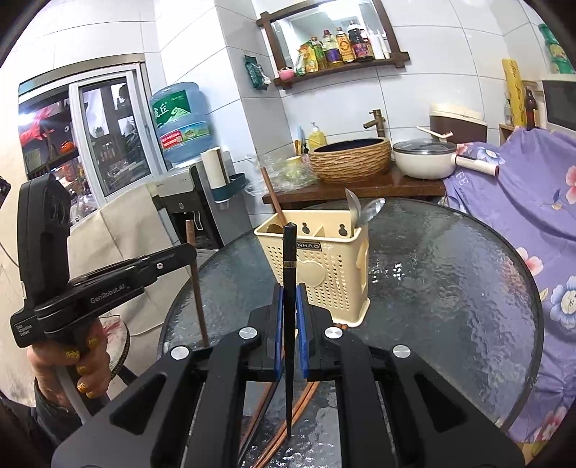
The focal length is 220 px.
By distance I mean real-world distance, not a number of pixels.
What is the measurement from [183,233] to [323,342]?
118.7cm

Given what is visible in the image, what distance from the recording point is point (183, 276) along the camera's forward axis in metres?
1.169

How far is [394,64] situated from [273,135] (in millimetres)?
782

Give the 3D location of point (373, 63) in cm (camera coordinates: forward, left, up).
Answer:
(80.6, -42.8, 84.3)

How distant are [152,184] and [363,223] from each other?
3.661ft

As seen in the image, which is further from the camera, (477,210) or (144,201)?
(144,201)

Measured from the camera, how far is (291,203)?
1003mm

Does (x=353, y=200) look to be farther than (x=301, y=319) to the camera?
Yes

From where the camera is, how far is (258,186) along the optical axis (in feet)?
3.484

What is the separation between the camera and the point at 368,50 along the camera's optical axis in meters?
0.742

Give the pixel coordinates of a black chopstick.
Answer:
(289,259)

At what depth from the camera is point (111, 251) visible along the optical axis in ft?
2.609

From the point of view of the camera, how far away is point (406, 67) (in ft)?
2.573

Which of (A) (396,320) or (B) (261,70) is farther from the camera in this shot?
(B) (261,70)

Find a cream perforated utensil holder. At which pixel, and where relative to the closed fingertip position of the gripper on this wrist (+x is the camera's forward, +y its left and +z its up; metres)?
(324,274), offset (0.140, -0.044, -0.015)

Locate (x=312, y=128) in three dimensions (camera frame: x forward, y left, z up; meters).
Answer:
(1.201, -0.146, 0.610)

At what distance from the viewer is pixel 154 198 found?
1011 millimetres

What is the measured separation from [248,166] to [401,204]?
73.4 centimetres

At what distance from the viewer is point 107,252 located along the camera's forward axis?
0.775 metres
